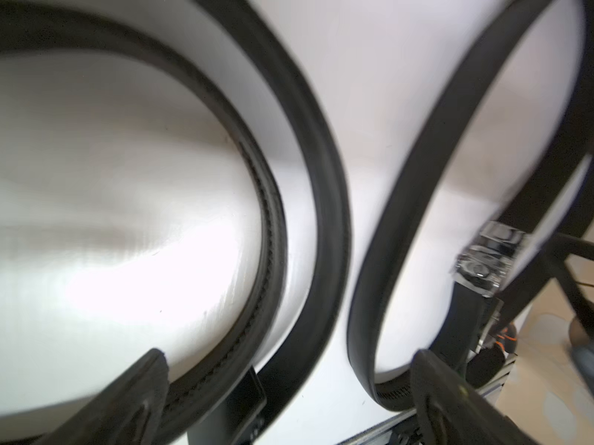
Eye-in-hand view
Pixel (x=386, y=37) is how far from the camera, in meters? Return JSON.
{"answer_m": 0.153}

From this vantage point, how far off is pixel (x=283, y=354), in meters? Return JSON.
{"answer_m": 0.189}

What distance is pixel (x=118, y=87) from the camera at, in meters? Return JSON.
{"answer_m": 0.100}

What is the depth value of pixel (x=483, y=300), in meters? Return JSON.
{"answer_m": 0.276}

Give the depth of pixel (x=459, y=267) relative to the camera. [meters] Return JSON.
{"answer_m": 0.287}

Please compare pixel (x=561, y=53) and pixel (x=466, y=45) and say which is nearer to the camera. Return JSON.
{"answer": "pixel (x=466, y=45)"}

